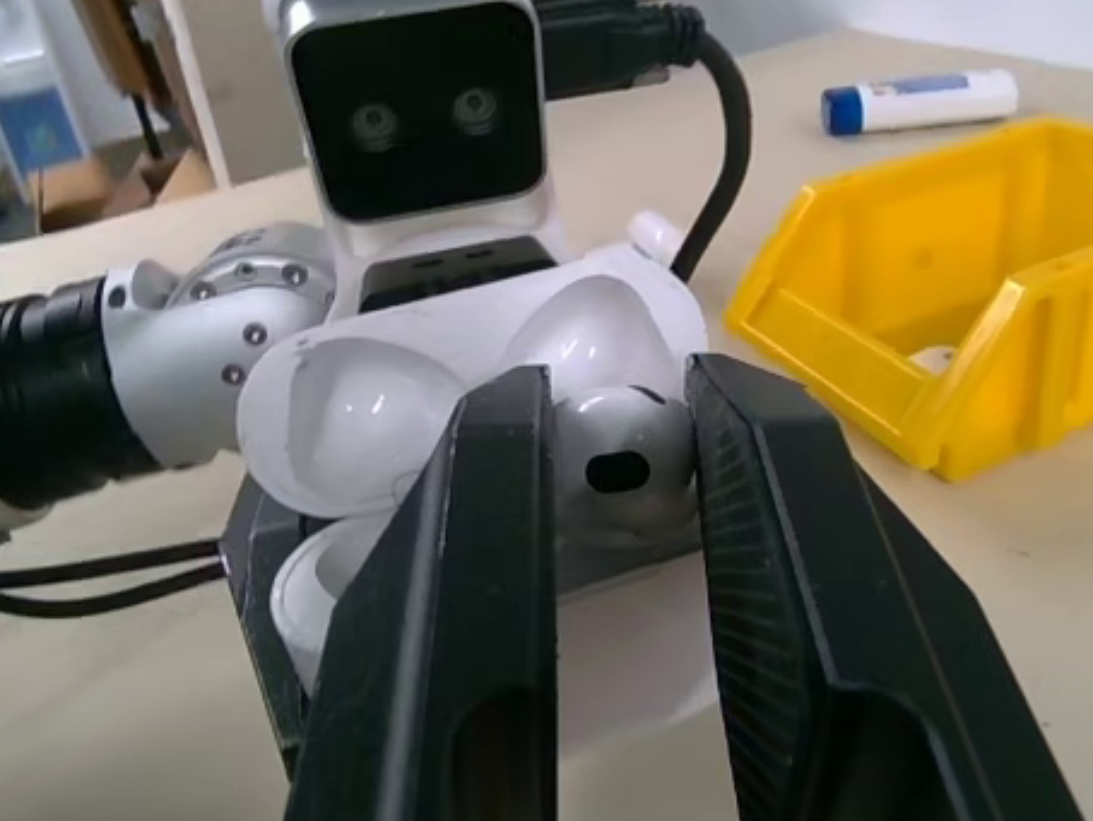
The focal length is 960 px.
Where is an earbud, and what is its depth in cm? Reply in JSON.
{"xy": [631, 456], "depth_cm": 9.4}
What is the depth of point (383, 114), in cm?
15.3
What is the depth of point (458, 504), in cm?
6.8
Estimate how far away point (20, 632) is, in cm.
31.5
